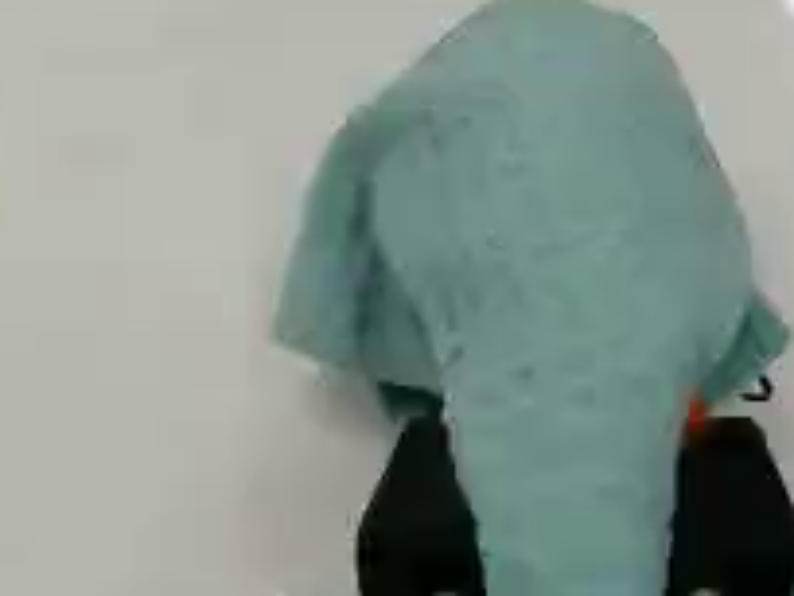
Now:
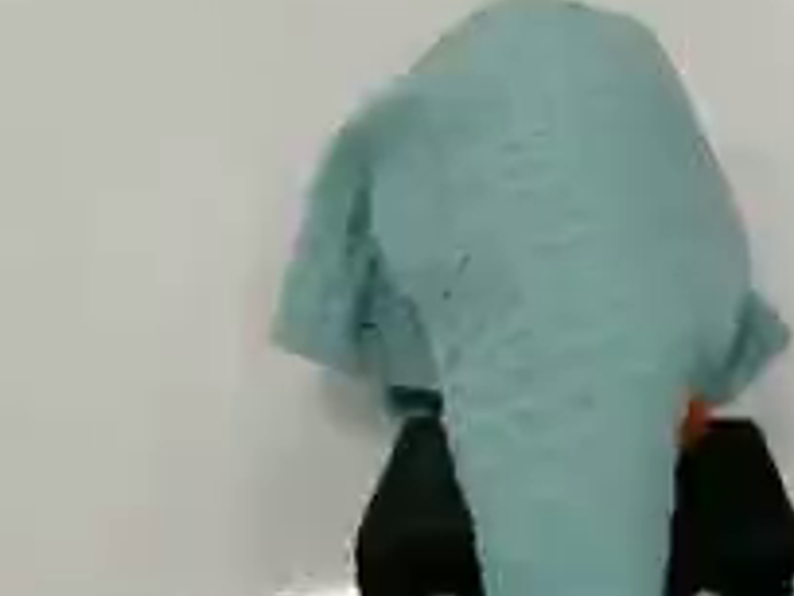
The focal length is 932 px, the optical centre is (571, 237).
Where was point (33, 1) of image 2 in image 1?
[105, 145]
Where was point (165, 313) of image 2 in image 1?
[232, 530]
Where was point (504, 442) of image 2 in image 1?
moved
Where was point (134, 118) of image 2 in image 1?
[208, 285]
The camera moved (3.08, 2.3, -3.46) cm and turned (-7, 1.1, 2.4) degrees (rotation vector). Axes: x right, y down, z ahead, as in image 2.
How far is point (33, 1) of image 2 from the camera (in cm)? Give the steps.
In image 1: (105, 145)
Lens distortion: small
With the camera's turn undone = (105, 145) rotated by (7, -1.1, -2.4) degrees = (67, 47)
Parallax in y = 47 - 1 = 46 px
Pixels from centre = 47 - 237 = -190 px
Depth = (focal length * move down - pixels from centre * move ahead) / parallax = (932 * 2.3 - (-190) * (-3.46)) / 46 = (2143.6 - 657.4) / 46 = 1486.2 / 46 = 32.3 cm
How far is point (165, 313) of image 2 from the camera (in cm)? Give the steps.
In image 1: (232, 530)
Lens distortion: small
With the camera's turn undone = (232, 530) rotated by (7, -1.1, -2.4) degrees = (232, 424)
Parallax in y = 424 - 313 = 111 px
Pixels from centre = 424 - 237 = 187 px
Depth = (focal length * move down - pixels from centre * move ahead) / parallax = (932 * 2.3 - 187 * (-3.46)) / 111 = (2143.6 - (-647.02)) / 111 = 2790.62 / 111 = 25.1 cm
